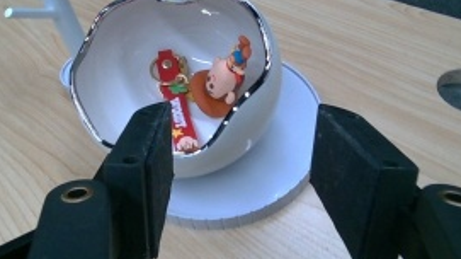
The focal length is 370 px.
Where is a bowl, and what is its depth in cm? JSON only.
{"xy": [181, 46], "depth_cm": 30.2}
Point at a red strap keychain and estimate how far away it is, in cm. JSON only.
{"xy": [172, 80], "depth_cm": 29.4}
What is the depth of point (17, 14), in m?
0.260
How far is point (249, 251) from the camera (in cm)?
24.0
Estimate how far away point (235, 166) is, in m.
0.263
